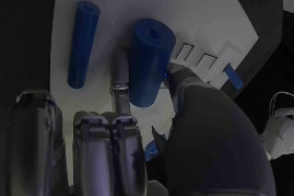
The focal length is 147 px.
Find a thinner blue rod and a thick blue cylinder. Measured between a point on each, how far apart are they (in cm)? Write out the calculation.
Thinner blue rod: at (81, 44), depth ≈ 8.3 cm
Thick blue cylinder: at (150, 59), depth ≈ 10.3 cm
Difference across the image ≈ 4.3 cm
Depth difference = 10.3 - 8.3 = 2.0 cm
Distance = √(difference across the image² + depth difference²) = √(4.3² + 2.0²) = 4.7 cm
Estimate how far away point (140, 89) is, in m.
0.12
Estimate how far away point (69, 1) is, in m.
0.08
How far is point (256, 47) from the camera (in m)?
0.33
